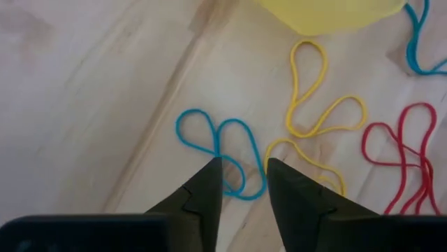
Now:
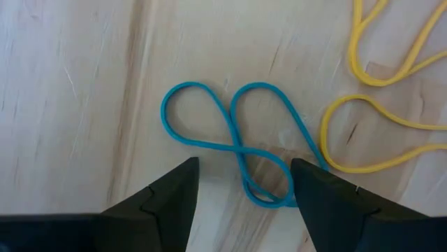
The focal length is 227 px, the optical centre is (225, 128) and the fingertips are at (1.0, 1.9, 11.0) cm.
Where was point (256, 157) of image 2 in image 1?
[227, 161]
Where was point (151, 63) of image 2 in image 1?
[178, 95]
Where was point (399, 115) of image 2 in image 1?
[308, 156]
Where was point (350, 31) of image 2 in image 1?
[289, 105]
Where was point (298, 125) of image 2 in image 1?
[254, 149]
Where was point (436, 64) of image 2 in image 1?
[328, 133]
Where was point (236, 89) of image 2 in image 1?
[223, 121]
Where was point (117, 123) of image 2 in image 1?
[145, 125]
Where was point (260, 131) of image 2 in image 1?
[232, 147]
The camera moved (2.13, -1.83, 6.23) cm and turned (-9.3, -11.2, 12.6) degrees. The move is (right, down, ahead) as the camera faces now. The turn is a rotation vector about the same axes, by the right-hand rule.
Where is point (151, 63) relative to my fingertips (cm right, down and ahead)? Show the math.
In image 1: (178, 95)
Lens distortion: small
Corrected for the turn = (178, 95) rotated by (9.3, 11.2, -12.6) degrees = (212, 64)
Shift in x = 212 - 151 = 61 px
Pixels from centre = 212 - 225 = -13 px
Depth = (focal length * move right - pixels from centre * move ahead) / shift = (227 * 2.13 - (-13) * 6.23) / 61 = (483.51 - (-80.99)) / 61 = 564.5 / 61 = 9.3 cm
Right of the camera = (x - centre x) * depth / focal length = (151 - 225) * 9.3 / 227 = -3.0 cm
Down from the camera = (y - centre y) * depth / focal length = (63 - 128) * 9.3 / 227 = -2.7 cm
From the fingertips = (right, down, depth) - fingertips = (-3.0, -2.7, 9.3) - (1.0, 1.9, 11.0) = (-4.0, -4.6, -1.7) cm
Is that point where the fingertips would close? no
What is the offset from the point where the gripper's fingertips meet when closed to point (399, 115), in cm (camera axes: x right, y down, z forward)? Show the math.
In image 1: (308, 156)
Lens distortion: small
Corrected for the turn = (308, 156) rotated by (9.3, 11.2, -12.6) degrees = (363, 94)
Shift in x = 363 - 399 = -36 px
Pixels from centre = 363 - 225 = 138 px
Depth = (focal length * move right - pixels from centre * move ahead) / shift = (227 * 2.13 - 138 * 6.23) / (-36) = (483.51 - 859.74) / (-36) = -376.23 / (-36) = 10.5 cm
Right of the camera = (x - centre x) * depth / focal length = (399 - 225) * 10.5 / 227 = 8.0 cm
Down from the camera = (y - centre y) * depth / focal length = (115 - 128) * 10.5 / 227 = -0.6 cm
From the fingertips = (right, down, depth) - fingertips = (8.0, -0.6, 10.5) - (1.0, 1.9, 11.0) = (7.0, -2.5, -0.5) cm
Is that point where the fingertips would close? no
